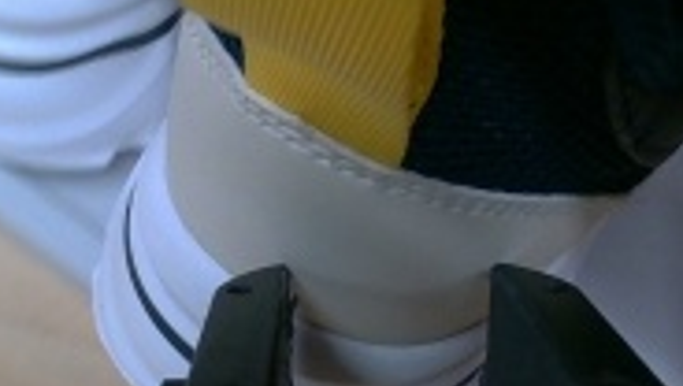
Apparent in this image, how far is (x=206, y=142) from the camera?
94mm

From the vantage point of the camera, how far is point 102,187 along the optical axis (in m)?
0.167

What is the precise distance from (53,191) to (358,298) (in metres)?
0.092

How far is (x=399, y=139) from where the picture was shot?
84mm

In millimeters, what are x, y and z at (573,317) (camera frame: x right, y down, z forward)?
(24, 13, 85)

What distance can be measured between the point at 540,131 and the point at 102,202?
102 mm

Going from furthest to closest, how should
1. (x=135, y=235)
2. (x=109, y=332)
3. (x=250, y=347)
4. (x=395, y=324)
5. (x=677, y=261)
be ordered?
1. (x=677, y=261)
2. (x=109, y=332)
3. (x=135, y=235)
4. (x=395, y=324)
5. (x=250, y=347)

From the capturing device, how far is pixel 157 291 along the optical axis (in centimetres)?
12.9

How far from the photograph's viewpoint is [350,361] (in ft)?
0.368

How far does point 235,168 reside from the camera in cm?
9.2

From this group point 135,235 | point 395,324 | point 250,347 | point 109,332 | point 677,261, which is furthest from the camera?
point 677,261

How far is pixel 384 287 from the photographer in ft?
0.316

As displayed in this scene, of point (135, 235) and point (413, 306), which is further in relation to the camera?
point (135, 235)

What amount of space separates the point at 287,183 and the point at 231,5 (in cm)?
2.2

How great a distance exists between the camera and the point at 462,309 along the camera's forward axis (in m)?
0.103

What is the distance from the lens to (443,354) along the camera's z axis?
11.5 centimetres

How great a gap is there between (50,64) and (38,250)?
0.040 metres

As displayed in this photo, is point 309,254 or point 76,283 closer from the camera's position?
point 309,254

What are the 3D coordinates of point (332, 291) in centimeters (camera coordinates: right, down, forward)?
(-0.1, 1.2, 9.9)

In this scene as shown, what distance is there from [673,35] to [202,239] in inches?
2.47

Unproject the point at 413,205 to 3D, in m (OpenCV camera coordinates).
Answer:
(0.009, 0.002, 0.102)

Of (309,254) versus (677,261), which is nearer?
(309,254)

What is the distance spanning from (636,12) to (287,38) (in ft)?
0.130
